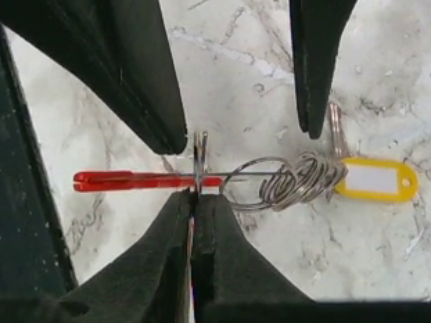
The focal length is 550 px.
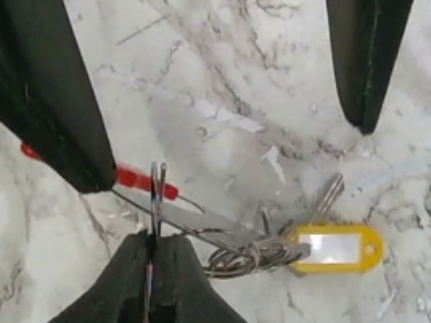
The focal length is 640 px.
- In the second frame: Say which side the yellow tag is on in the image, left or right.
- Right.
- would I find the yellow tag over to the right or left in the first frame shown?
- Right.
